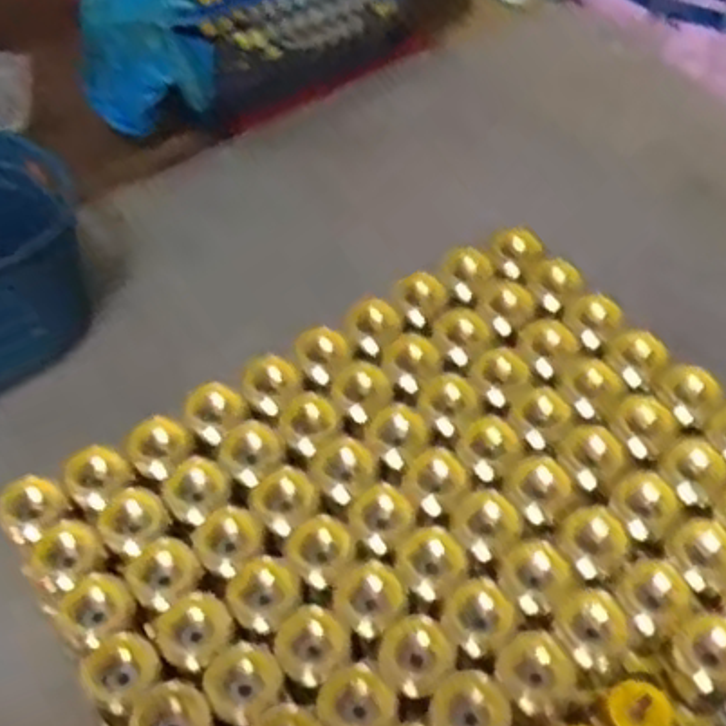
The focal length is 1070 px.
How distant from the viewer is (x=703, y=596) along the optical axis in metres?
0.470

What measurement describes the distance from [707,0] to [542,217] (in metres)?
0.205

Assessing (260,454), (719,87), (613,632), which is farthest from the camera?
(719,87)

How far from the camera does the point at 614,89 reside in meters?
0.830

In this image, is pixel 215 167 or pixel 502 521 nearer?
pixel 502 521

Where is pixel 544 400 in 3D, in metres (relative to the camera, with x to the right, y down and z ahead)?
(0.089, 0.018, 0.526)

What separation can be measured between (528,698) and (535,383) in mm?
159

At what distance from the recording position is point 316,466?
505mm

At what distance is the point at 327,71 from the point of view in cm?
79.8

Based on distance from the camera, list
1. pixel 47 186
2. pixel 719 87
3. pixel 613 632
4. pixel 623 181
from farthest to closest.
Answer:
pixel 623 181
pixel 719 87
pixel 47 186
pixel 613 632

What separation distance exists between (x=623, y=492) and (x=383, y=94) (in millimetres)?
381

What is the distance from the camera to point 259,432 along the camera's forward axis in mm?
519

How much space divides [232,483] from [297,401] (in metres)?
0.055

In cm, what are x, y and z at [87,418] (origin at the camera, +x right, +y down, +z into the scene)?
(-16.6, 3.3, 64.8)

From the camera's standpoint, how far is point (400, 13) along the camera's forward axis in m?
0.810

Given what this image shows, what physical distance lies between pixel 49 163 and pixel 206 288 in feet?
0.504

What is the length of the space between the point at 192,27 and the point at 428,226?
231 millimetres

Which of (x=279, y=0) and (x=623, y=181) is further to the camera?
(x=623, y=181)

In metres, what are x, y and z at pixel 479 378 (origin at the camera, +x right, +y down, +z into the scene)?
(0.060, 0.008, 0.551)

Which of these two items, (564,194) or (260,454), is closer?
(260,454)

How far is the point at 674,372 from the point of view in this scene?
53.3cm

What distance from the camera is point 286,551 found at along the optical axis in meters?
0.479

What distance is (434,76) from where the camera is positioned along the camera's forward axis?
0.776m
